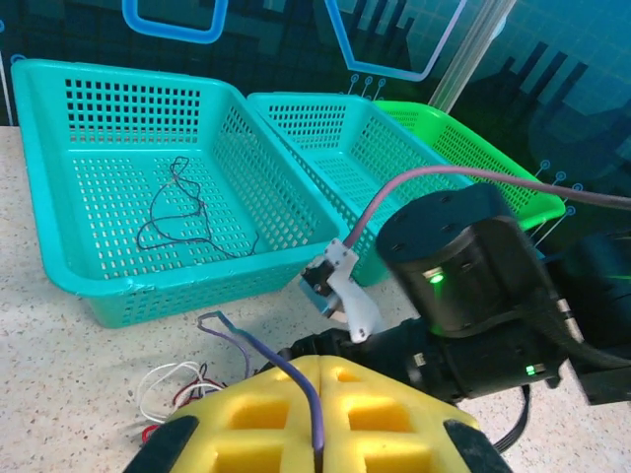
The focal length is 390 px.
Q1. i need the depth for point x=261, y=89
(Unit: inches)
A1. 25.5 inches

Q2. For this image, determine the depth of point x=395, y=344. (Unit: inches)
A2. 9.3 inches

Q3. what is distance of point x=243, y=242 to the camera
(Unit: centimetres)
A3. 47.4 centimetres

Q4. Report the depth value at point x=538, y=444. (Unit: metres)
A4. 0.408 metres

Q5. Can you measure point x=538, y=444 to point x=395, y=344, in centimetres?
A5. 30.2 centimetres

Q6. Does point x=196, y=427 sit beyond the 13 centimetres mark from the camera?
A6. No

